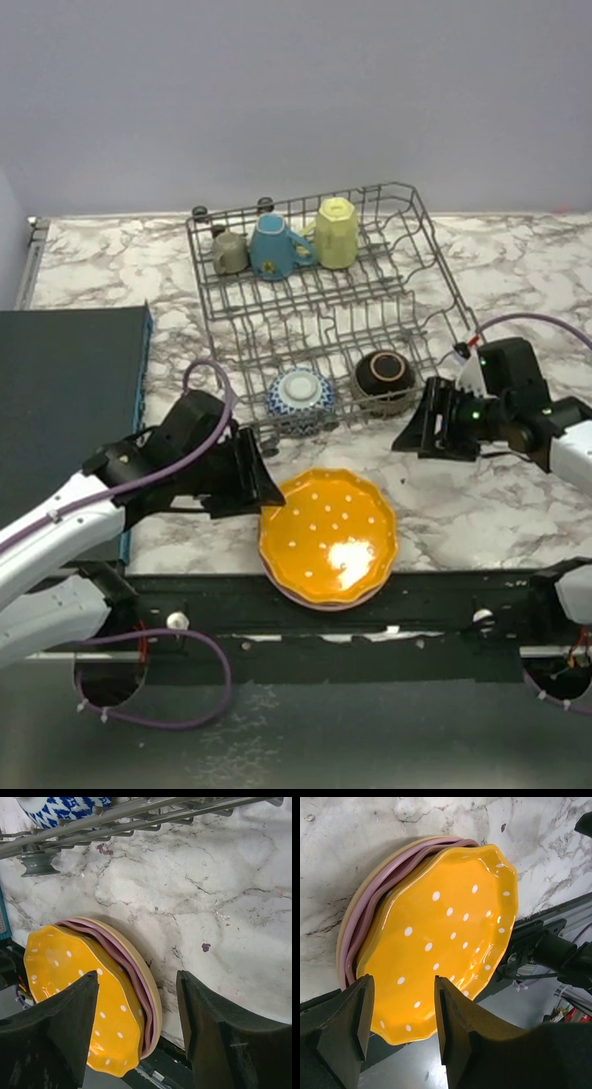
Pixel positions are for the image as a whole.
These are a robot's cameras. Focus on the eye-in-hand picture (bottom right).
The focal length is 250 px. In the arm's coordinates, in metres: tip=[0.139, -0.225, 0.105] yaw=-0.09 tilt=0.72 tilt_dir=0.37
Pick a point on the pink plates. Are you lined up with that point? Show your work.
Pink plates: at (366, 897)
Going straight down, the gripper lands at: (373, 955)
Offset right in the picture ≈ 0.007 m (measured parallel to the ground, though from here the point appears left of the landing spot)
Offset up in the picture ≈ 0.037 m
Picture right, in the arm's axes = (cos(yaw), sin(yaw)) = (cos(-0.09), sin(-0.09)) = (0.996, -0.090)
Picture up, in the arm's axes = (-sin(yaw), cos(yaw)) = (0.090, 0.996)
Move = offset right · picture right + offset up · picture up = 0.007 · (0.996, -0.090) + 0.037 · (0.090, 0.996) = (0.010, 0.036) m
New position = tip + move = (0.139, -0.225) + (0.010, 0.036) = (0.149, -0.189) m
Length of the move = √(0.010² + 0.036²) = 0.037 m
Lined up (within 0.02 m)? 0.037 ≥ 0.02, so no
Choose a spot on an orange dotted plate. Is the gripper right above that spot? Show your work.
Orange dotted plate: at (445, 929)
Going straight down, the gripper lands at: (373, 955)
Offset right in the picture ≈ 0.078 m
Offset up in the picture ≈ -0.008 m (measured parallel to the ground, though from here the point appears above the landing spot)
Picture right, in the arm's axes = (cos(yaw), sin(yaw)) = (cos(-0.09), sin(-0.09)) = (0.996, -0.090)
Picture up, in the arm's axes = (-sin(yaw), cos(yaw)) = (0.090, 0.996)
Move = offset right · picture right + offset up · picture up = 0.078 · (0.996, -0.090) + (-0.008) · (0.090, 0.996) = (0.077, -0.015) m
New position = tip + move = (0.139, -0.225) + (0.077, -0.015) = (0.216, -0.240) m
Length of the move = √(0.077² + (-0.015)²) = 0.078 m
Lined up (within 0.02 m)? 0.078 ≥ 0.02, so no
